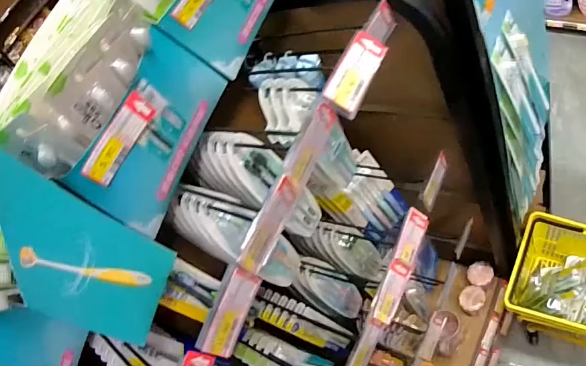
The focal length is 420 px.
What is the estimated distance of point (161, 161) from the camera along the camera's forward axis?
0.46m

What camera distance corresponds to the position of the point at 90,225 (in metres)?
0.36

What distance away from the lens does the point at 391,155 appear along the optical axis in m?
1.03

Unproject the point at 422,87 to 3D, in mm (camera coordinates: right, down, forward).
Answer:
(261, -204, 818)

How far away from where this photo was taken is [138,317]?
39.9 centimetres

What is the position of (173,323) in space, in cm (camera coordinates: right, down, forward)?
(-18.5, 19.9, 57.2)

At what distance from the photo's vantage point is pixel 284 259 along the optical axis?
63.5 centimetres

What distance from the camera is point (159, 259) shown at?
40.1 centimetres

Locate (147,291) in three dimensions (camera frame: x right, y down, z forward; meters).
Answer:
(-0.153, 0.104, 0.397)

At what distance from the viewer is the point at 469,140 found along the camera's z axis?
645 mm

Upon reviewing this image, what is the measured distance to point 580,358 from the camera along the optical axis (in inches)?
44.85

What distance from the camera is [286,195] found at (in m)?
0.41
